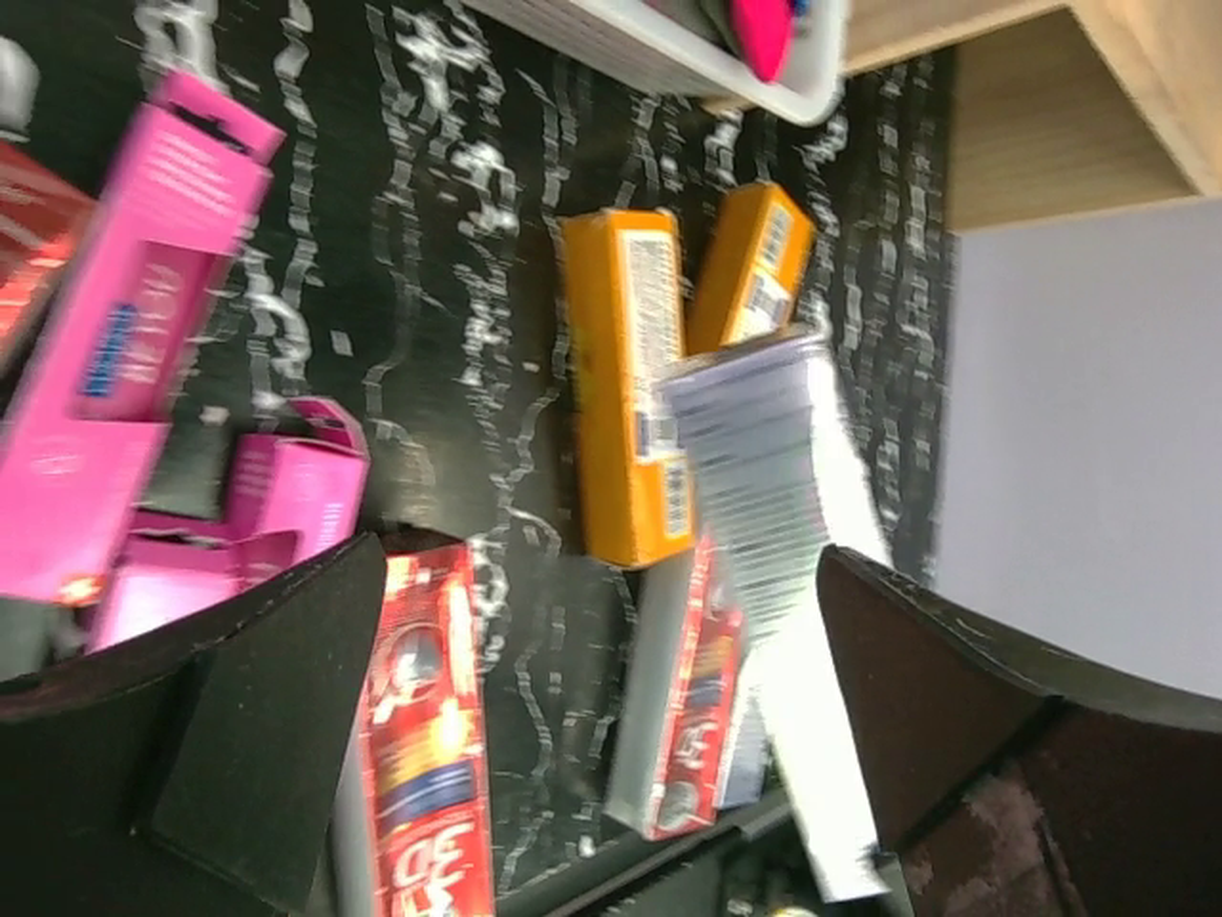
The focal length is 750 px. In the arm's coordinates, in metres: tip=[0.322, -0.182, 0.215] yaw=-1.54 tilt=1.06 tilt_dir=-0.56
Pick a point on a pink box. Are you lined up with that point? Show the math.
Pink box: pixel (86, 430)
Spot straight below the gripper: (279, 494)
Offset right in the picture: about -0.056 m
Offset up in the picture: about 0.023 m
Picture right, in the arm's axes = (cos(yaw), sin(yaw)) = (cos(-1.54), sin(-1.54)) = (0.031, -1.000)
Picture up, in the arm's axes = (-sin(yaw), cos(yaw)) = (1.000, 0.031)
Move = offset right * picture right + offset up * picture up = -0.056 * (0.031, -1.000) + 0.023 * (1.000, 0.031) = (0.021, 0.057) m
Goal = tip + move = (0.322, -0.182) + (0.021, 0.057) = (0.343, -0.125) m
Length of the move = sqrt(0.021^2 + 0.057^2) = 0.061 m
Lined up (within 0.02 m)? 0.061 >= 0.02, so no
